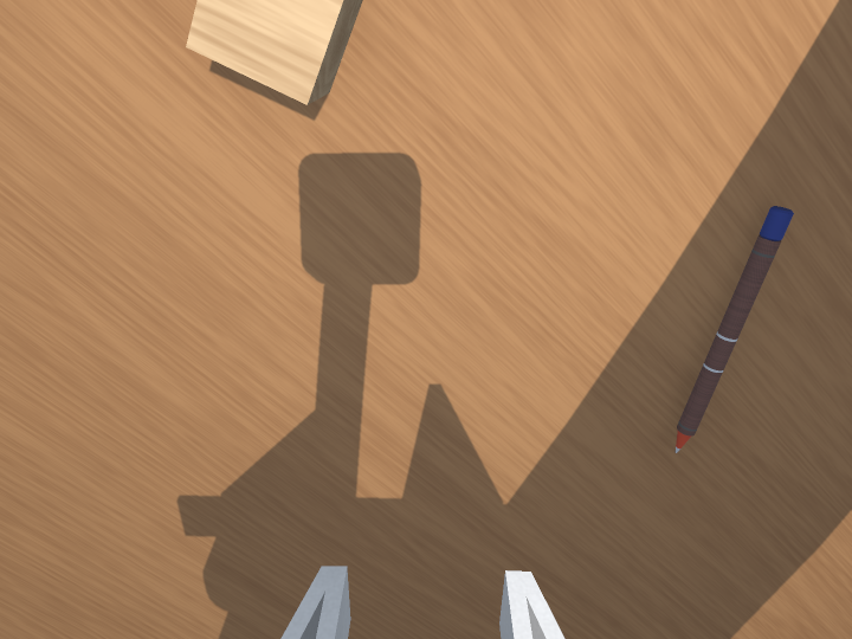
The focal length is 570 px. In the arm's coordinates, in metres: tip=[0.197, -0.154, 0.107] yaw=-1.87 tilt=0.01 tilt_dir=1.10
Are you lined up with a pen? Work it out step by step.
Pen: at (734, 321)
Going straight down, the gripper lands at: (437, 247)
Gap right in the picture ≈ 0.149 m
Gap up in the picture ≈ -0.032 m
Picture right, in the arm's axes = (cos(yaw), sin(yaw)) = (cos(-1.87), sin(-1.87)) = (-0.295, -0.956)
Picture up, in the arm's axes = (-sin(yaw), cos(yaw)) = (0.956, -0.295)
Move = gap right × picture right + gap up × picture up = 0.149 × (-0.295, -0.956) + (-0.032) × (0.956, -0.295) = (-0.075, -0.133) m
Target = tip + move = (0.197, -0.154) + (-0.075, -0.133) = (0.122, -0.287) m
Distance to move = √((-0.075)² + (-0.133)²) = 0.153 m
Lined up (within 0.02 m)? 0.153 ≥ 0.02, so no
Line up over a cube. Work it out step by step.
Cube: at (277, 40)
Going straight down, the gripper lands at: (437, 247)
Gap right in the picture ≈ -0.059 m
Gap up in the picture ≈ 0.093 m
Picture right, in the arm's axes = (cos(yaw), sin(yaw)) = (cos(-1.87), sin(-1.87)) = (-0.295, -0.956)
Picture up, in the arm's axes = (-sin(yaw), cos(yaw)) = (0.956, -0.295)
Move = gap right × picture right + gap up × picture up = -0.059 × (-0.295, -0.956) + 0.093 × (0.956, -0.295) = (0.106, 0.029) m
Target = tip + move = (0.197, -0.154) + (0.106, 0.029) = (0.303, -0.125) m
Distance to move = √(0.106² + 0.029²) = 0.110 m
Lined up before moving (within 0.02 m)? 0.110 ≥ 0.02, so no
